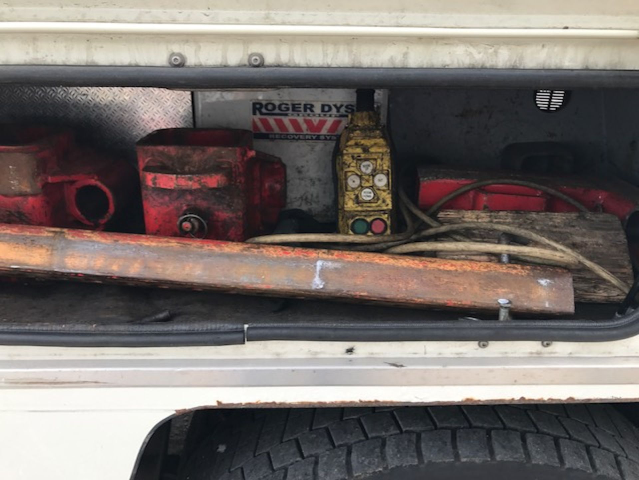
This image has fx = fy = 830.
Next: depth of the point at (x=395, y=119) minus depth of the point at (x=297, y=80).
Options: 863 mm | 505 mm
505 mm
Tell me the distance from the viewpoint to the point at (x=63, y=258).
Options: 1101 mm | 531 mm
1101 mm
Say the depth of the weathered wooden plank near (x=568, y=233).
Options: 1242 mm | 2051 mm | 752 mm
1242 mm
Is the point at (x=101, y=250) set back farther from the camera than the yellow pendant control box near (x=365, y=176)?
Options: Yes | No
No
